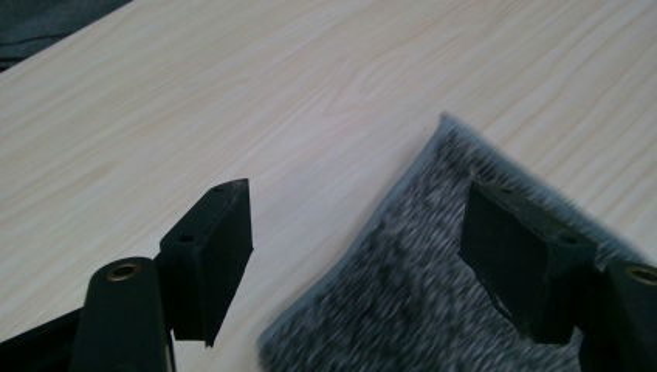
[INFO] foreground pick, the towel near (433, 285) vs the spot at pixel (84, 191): The towel near (433, 285)
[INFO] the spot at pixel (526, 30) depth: 208 millimeters
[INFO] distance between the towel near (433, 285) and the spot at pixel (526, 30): 171 millimeters
